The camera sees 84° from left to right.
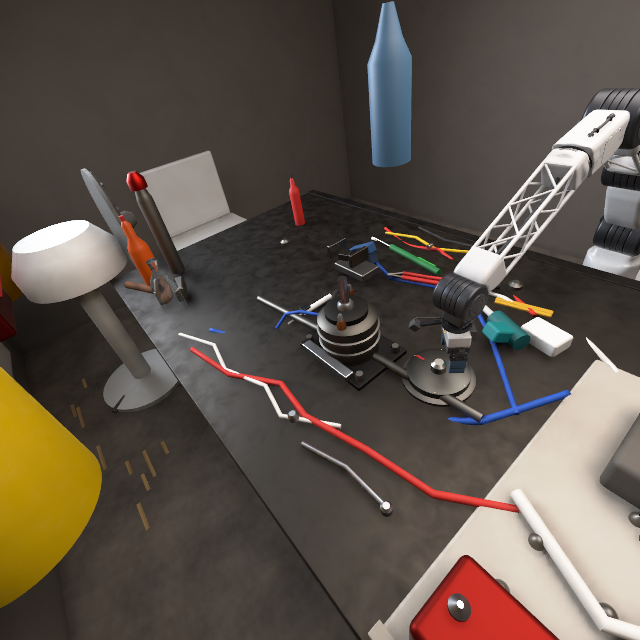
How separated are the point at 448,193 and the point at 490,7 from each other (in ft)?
4.445

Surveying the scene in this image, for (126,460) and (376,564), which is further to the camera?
(126,460)

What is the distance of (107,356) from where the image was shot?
2.750 m

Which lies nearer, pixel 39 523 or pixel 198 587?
pixel 39 523

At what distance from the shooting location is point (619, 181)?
111.9 cm

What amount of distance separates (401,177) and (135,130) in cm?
252.2

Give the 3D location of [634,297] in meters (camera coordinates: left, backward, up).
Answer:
(-1.060, -1.186, 0.076)

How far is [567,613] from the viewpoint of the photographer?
24.05 inches

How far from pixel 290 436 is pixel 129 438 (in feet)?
5.252

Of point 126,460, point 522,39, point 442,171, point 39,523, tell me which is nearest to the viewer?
point 39,523

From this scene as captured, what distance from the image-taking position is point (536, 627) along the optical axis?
0.524 m

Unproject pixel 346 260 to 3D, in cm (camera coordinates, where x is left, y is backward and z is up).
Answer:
(-11.6, -154.5, 26.1)

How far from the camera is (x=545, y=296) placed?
125.7 cm

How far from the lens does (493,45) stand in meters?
2.528

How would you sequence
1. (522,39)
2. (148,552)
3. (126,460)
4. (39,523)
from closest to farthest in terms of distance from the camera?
(39,523) < (148,552) < (126,460) < (522,39)

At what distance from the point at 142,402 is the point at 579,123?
2.486 metres

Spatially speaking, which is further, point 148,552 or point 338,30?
point 338,30

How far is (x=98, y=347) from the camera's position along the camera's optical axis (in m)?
2.858

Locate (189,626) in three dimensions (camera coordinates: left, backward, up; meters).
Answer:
(0.509, -1.371, -1.194)

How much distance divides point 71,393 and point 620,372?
3020mm

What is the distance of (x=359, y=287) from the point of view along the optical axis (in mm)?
1473

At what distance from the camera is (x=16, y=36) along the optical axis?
2.201 meters

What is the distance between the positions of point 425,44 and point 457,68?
36.1 centimetres
